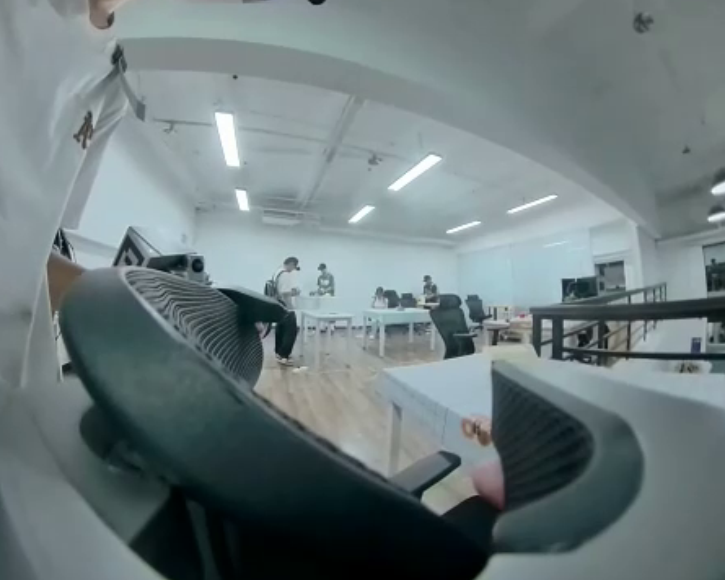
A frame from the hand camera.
**Which one is deeper in the image, point (460, 166) or point (369, 289)?**
Point (369, 289).

**Compare the depth of point (292, 75) and point (334, 127); which is closer to the camera?**
Point (292, 75).

**nearer the camera? point (385, 315) or point (238, 237)**
Point (385, 315).

**Guess how far point (414, 212) is from the lens. Give it in m.**
5.86 m.

**Please estimate how far point (334, 127) lies from point (385, 315). Give it in m.**
3.09 m.

